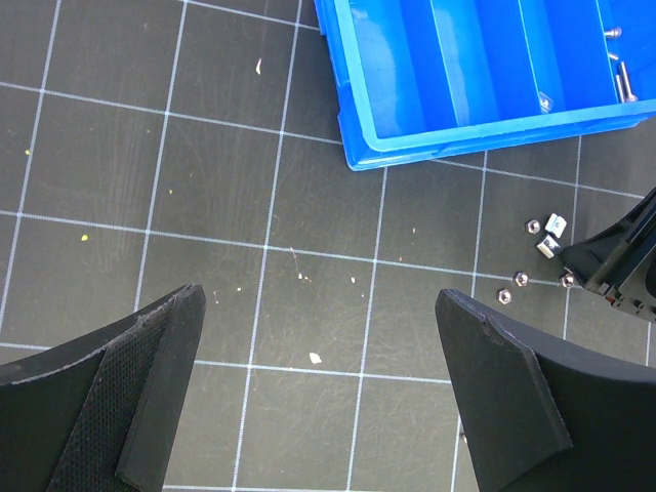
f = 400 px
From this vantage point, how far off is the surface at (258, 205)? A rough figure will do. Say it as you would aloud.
three hundred seventy-one millimetres
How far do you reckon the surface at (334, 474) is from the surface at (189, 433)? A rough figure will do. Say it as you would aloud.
one hundred thirty-eight millimetres
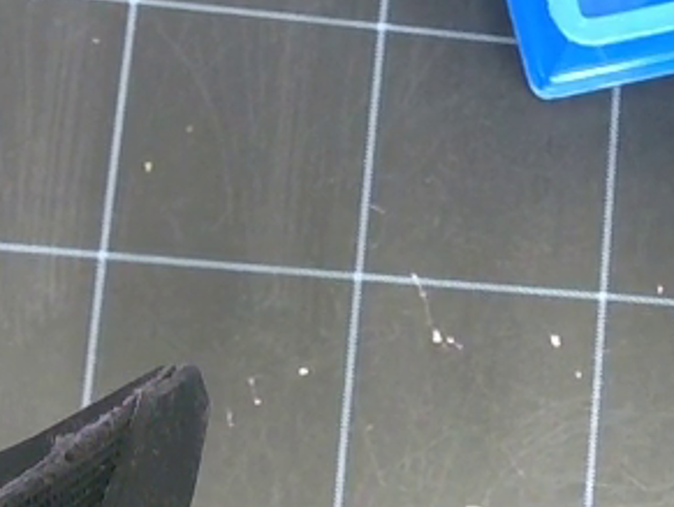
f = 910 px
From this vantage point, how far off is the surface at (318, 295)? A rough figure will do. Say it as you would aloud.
three hundred eighty-four millimetres
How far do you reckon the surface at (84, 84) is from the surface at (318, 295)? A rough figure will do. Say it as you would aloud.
one hundred thirty millimetres
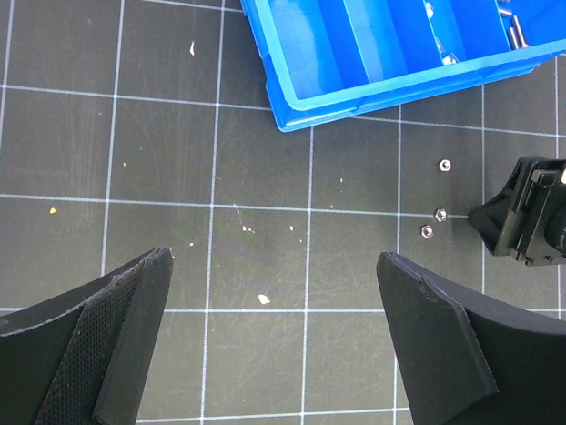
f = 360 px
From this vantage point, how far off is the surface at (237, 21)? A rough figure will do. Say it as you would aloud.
three hundred ninety-two millimetres
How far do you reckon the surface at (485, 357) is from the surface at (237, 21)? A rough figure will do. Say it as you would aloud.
four hundred nine millimetres
